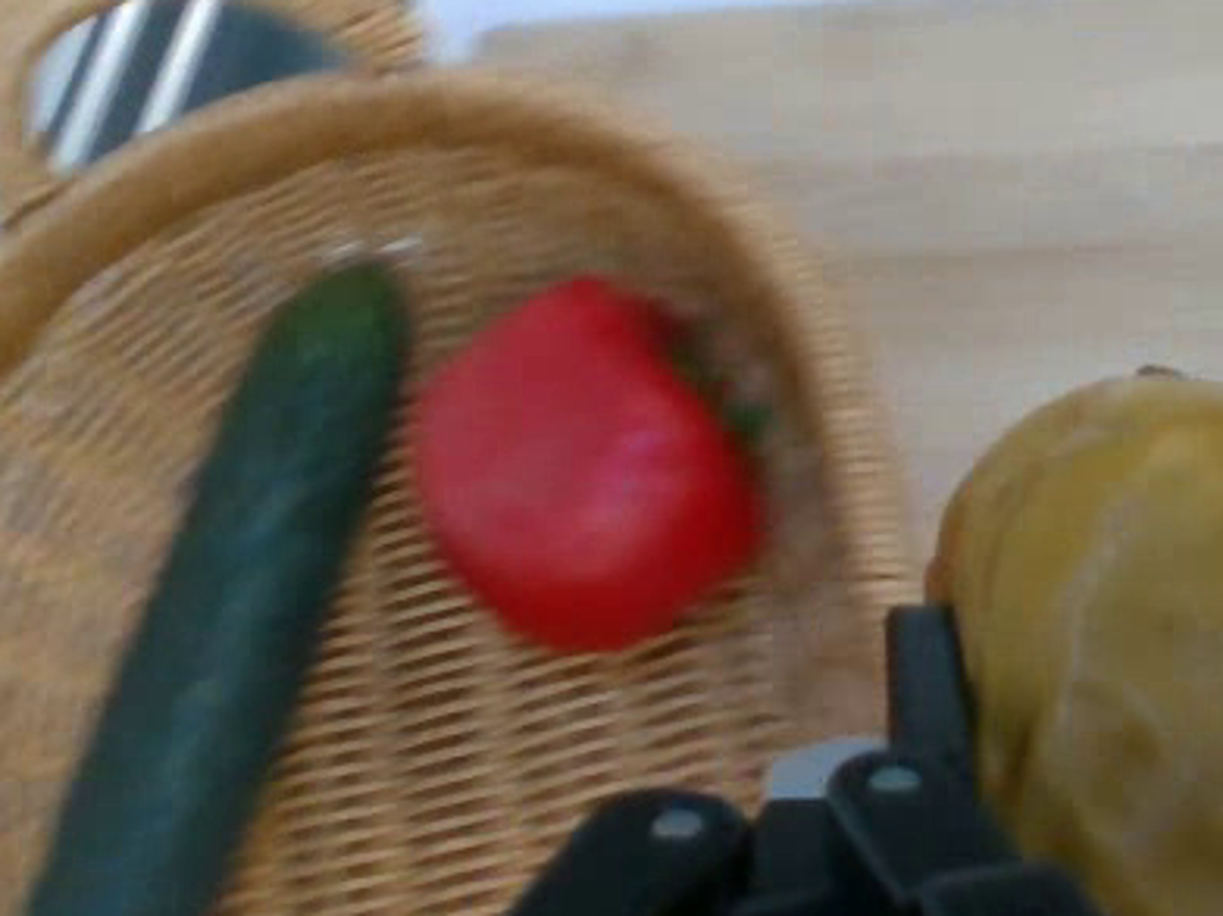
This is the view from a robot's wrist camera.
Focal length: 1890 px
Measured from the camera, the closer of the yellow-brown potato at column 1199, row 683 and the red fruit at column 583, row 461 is the yellow-brown potato.
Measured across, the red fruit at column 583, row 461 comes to 6.2 centimetres.
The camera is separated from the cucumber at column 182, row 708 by 40.2 centimetres.
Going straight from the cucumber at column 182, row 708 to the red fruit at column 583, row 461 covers 10.9 centimetres.
